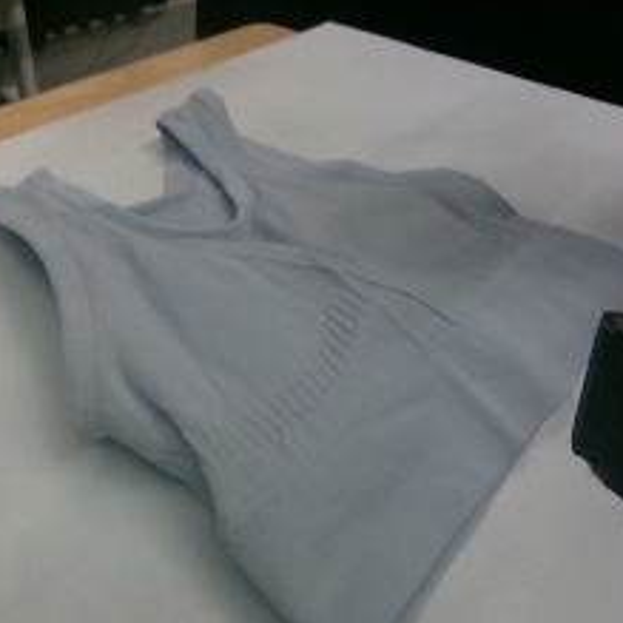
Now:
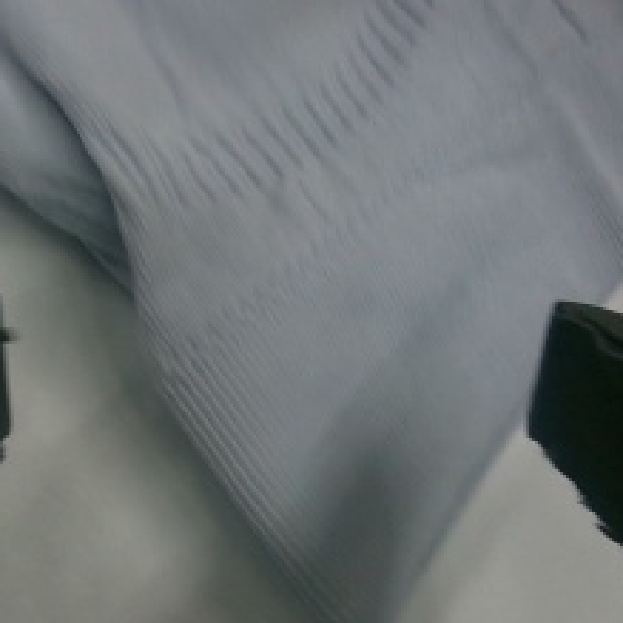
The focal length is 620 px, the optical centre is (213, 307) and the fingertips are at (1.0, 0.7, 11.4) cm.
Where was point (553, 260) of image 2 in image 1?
[459, 456]
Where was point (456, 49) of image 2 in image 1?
[374, 345]
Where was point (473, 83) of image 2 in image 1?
[387, 363]
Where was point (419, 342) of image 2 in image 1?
[372, 512]
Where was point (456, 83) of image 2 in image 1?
[377, 364]
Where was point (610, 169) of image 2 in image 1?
[487, 395]
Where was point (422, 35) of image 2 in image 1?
[354, 341]
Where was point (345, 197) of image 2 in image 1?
[318, 439]
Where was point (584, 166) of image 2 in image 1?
[468, 397]
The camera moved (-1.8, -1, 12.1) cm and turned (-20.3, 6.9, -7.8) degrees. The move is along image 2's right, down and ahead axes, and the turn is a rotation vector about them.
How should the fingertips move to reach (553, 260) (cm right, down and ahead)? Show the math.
Same point in image 1: (459, 456)
Lens distortion: small
Without the rotation = (459, 456) rotated by (20.3, -6.9, 7.8) degrees = (364, 257)
Shift in x = 364 - 553 = -189 px
Pixels from centre = 364 - 213 = 151 px
Depth = (focal length × move right - pixels from centre × move ahead) / shift = (620 × (-1.8) - 151 × 12.1) / (-189) = (-1116 - 1827.1) / (-189) = -2943.1 / (-189) = 15.6 cm
Right of the camera = (x - centre x) × depth / focal length = (553 - 213) × 15.6 / 620 = 8.6 cm
Down from the camera = (y - centre y) × depth / focal length = (260 - 307) × 15.6 / 620 = -1.2 cm
From the fingertips = (right, down, depth) - fingertips = (8.6, -1.2, 15.6) - (1.0, 0.7, 11.4) = (7.6, -1.9, 4.2) cm
Between the fingers? no
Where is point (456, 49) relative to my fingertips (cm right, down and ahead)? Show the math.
Same point in image 1: (374, 345)
Lens distortion: small
Without the rotation = (374, 345) rotated by (20.3, -6.9, 7.8) degrees = (309, 139)
Shift in x = 309 - 456 = -147 px
Pixels from centre = 309 - 213 = 96 px
Depth = (focal length × move right - pixels from centre × move ahead) / shift = (620 × (-1.8) - 96 × 12.1) / (-147) = (-1116 - 1161.6) / (-147) = -2277.6 / (-147) = 15.5 cm
Right of the camera = (x - centre x) × depth / focal length = (456 - 213) × 15.5 / 620 = 6.1 cm
Down from the camera = (y - centre y) × depth / focal length = (49 - 307) × 15.5 / 620 = -6.5 cm
From the fingertips = (right, down, depth) - fingertips = (6.1, -6.5, 15.5) - (1.0, 0.7, 11.4) = (5.1, -7.2, 4.1) cm
Between the fingers? no
